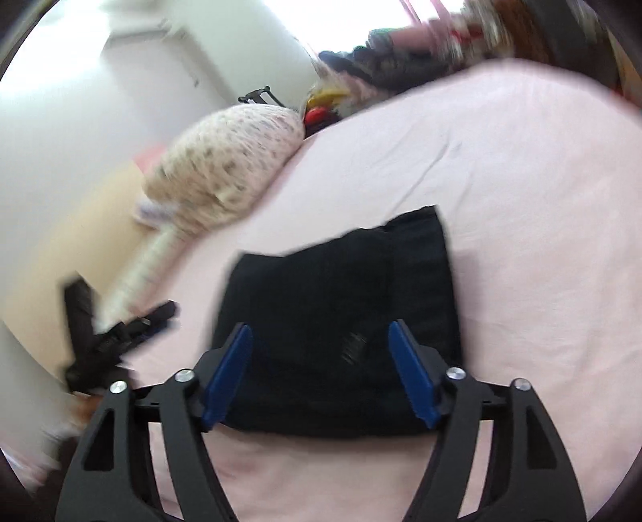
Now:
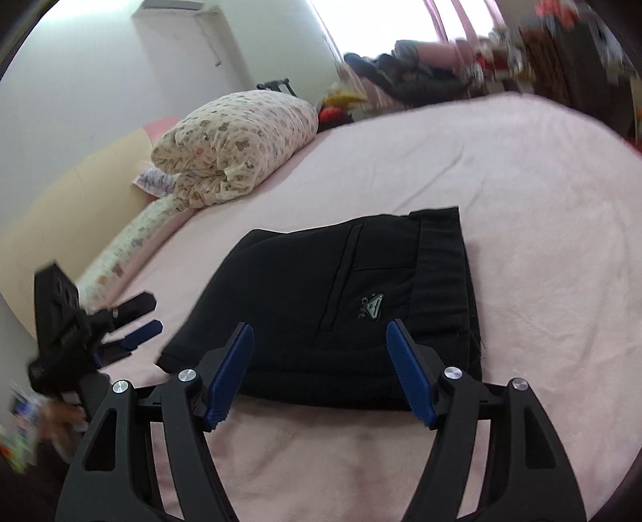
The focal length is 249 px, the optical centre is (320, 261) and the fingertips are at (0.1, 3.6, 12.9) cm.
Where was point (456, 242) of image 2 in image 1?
[438, 247]
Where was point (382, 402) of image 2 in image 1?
[376, 426]
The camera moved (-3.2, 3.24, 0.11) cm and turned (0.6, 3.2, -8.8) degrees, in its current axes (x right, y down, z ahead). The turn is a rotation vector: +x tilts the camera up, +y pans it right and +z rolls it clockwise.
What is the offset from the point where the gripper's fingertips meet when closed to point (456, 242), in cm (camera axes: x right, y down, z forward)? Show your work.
Same point in image 1: (438, 247)
Lens distortion: too large to triangulate
Estimated depth ≈ 19.7 cm
Right of the camera ≈ 12.0 cm
Down from the camera ≈ -1.7 cm
From the fingertips = (right, down, depth) - fingertips = (12.0, -1.7, 19.7) - (0.1, 3.6, 12.9) = (11.9, -5.3, 6.8) cm
Between the fingers? no
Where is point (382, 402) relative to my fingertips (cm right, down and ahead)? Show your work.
Same point in image 1: (376, 426)
Lens distortion: too large to triangulate
Estimated depth ≈ 13.8 cm
Right of the camera ≈ 4.0 cm
Down from the camera ≈ 9.1 cm
From the fingertips = (right, down, depth) - fingertips = (4.0, 9.1, 13.8) - (0.1, 3.6, 12.9) = (3.9, 5.5, 0.9) cm
Between the fingers? no
